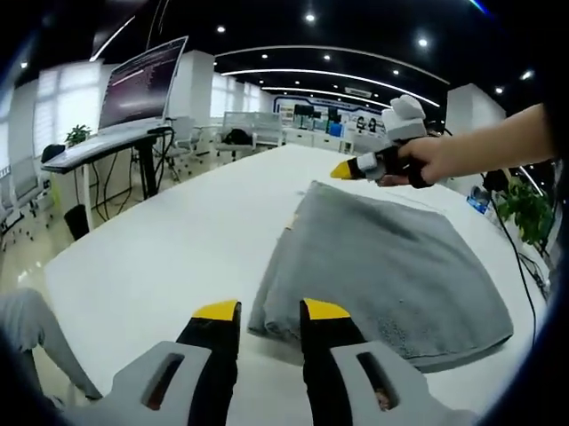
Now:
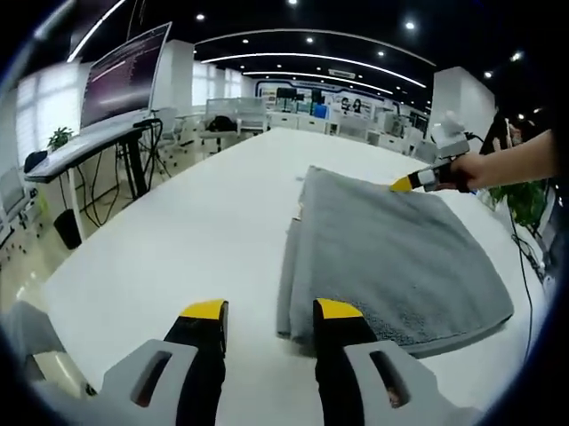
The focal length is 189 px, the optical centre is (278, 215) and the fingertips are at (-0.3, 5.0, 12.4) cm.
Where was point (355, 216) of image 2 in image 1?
[347, 229]
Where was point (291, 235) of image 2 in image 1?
[280, 242]
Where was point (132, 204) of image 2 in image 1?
[139, 205]
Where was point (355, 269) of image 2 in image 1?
[338, 279]
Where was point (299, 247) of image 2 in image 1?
[285, 253]
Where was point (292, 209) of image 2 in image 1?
[287, 219]
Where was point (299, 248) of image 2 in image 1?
[284, 255]
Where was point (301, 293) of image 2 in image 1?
[281, 296]
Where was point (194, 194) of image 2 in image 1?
[198, 200]
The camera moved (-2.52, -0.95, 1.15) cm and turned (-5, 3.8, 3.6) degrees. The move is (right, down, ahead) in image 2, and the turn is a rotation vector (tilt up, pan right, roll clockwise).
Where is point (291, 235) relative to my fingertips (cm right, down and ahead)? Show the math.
In image 1: (280, 242)
Lens distortion: small
Corrected for the turn = (280, 242) rotated by (5, -3.8, -3.6) degrees = (269, 226)
Shift in x = 269 − 291 = -22 px
Pixels from centre = 269 − 278 = -9 px
Depth = (focal length × move right − pixels from centre × move ahead) ÷ shift = (189 × (-2.52) − (-9) × 1.15) ÷ (-22) = (-476.28 − (-10.35)) ÷ (-22) = -465.93 ÷ (-22) = 21.2 cm
Right of the camera = (x − centre x) × depth ÷ focal length = (291 − 278) × 21.2 ÷ 189 = 1.5 cm
Down from the camera = (y − centre y) × depth ÷ focal length = (235 − 215) × 21.2 ÷ 189 = 2.2 cm
Offset = (right, down, depth) − fingertips = (1.5, 2.2, 21.2) − (-0.3, 5.0, 12.4) = (1.8, -2.8, 8.8) cm
Is that point where the fingertips would close? no
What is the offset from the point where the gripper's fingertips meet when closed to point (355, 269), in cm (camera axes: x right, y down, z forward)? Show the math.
In image 1: (338, 279)
Lens distortion: small
Corrected for the turn = (338, 279) rotated by (5, -3.8, -3.6) degrees = (326, 257)
Shift in x = 326 − 355 = -29 px
Pixels from centre = 326 − 278 = 48 px
Depth = (focal length × move right − pixels from centre × move ahead) ÷ shift = (189 × (-2.52) − 48 × 1.15) ÷ (-29) = (-476.28 − 55.2) ÷ (-29) = -531.48 ÷ (-29) = 18.3 cm
Right of the camera ≈ 8.1 cm
Down from the camera ≈ 5.7 cm
Offset = (right, down, depth) − fingertips = (8.1, 5.7, 18.3) − (-0.3, 5.0, 12.4) = (8.4, 0.7, 5.9) cm
Is that point where the fingertips would close? no
